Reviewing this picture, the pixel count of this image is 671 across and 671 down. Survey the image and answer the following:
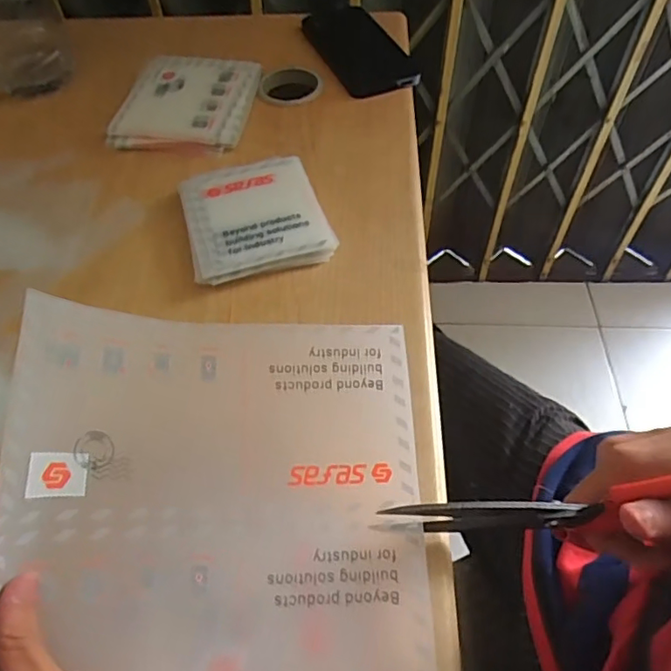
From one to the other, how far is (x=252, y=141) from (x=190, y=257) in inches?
5.79

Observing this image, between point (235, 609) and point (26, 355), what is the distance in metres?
0.159

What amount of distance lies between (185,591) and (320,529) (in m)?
0.072

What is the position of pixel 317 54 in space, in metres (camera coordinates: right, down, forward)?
(-0.019, -0.294, 0.568)

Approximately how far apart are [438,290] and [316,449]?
1.088m

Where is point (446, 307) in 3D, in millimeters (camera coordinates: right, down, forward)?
(268, -66, 1308)

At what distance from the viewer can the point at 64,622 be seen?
0.256 metres

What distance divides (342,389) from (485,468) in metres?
0.291

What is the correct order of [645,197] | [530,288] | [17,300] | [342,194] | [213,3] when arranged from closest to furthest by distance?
[17,300]
[342,194]
[213,3]
[645,197]
[530,288]

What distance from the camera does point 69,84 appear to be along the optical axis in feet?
1.760

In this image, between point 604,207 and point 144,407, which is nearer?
point 144,407

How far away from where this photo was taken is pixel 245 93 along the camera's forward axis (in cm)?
51.2

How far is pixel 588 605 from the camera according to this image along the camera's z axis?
1.301ft

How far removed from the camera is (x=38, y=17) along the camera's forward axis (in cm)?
54.1

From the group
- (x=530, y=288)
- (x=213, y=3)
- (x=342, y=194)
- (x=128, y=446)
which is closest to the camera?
(x=128, y=446)

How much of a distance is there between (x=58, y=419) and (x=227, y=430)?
3.29 inches

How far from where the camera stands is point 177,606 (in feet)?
0.875

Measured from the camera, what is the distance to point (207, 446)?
29.2 cm

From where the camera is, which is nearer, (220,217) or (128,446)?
(128,446)

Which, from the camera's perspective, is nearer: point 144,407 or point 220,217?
point 144,407

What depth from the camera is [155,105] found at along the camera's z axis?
1.658 ft

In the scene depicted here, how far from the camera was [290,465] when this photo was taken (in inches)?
11.56

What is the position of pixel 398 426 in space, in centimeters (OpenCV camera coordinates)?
(3.5, 5.1, 30.2)
